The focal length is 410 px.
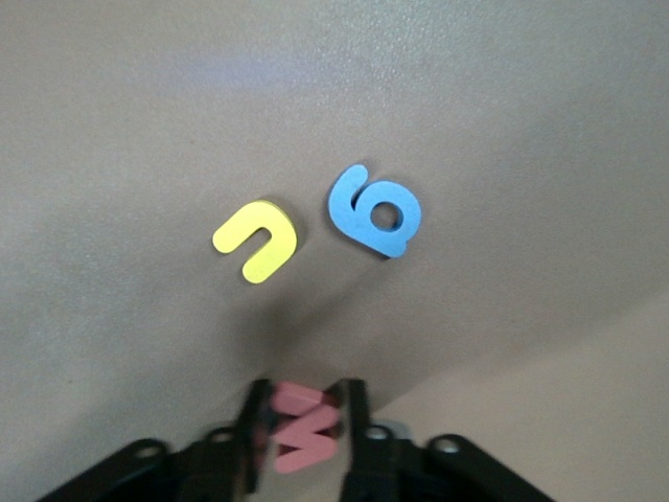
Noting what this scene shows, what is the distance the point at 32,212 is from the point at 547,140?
0.595 feet

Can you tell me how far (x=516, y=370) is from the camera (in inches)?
6.56

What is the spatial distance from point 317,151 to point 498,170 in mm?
66

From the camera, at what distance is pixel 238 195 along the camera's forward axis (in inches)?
5.52

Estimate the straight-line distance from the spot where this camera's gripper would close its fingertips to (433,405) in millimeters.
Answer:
51

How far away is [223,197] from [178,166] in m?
0.018

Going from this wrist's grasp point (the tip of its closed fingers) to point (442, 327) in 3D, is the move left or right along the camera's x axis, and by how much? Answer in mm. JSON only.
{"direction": "right", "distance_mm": 52}

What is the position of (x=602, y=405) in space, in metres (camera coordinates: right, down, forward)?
(0.116, 0.067, 0.175)

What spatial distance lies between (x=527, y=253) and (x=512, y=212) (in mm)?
18

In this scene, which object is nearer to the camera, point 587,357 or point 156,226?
point 156,226

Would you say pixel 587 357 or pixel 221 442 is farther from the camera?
pixel 587 357

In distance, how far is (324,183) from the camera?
142 mm

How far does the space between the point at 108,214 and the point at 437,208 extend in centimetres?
11.5

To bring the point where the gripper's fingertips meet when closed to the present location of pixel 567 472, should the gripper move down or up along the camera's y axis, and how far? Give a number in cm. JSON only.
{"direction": "down", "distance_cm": 4.0}

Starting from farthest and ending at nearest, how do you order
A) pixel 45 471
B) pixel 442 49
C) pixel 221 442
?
pixel 45 471 → pixel 442 49 → pixel 221 442

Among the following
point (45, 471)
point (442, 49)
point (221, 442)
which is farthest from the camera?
point (45, 471)

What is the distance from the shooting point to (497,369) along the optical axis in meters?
0.166

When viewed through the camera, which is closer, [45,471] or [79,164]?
[79,164]

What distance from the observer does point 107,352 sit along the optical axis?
0.148 m

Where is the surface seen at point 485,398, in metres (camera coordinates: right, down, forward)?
(0.062, 0.061, 0.168)

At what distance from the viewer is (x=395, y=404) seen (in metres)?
0.165

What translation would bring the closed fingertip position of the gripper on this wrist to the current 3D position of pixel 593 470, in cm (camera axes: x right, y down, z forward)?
(12.8, 3.9, 1.9)

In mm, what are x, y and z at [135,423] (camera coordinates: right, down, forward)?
(-78, 66, 155)

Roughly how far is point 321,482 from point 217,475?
0.302 ft

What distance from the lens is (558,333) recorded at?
0.540 feet

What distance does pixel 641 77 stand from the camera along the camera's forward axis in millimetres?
144

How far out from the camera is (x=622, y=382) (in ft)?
0.568
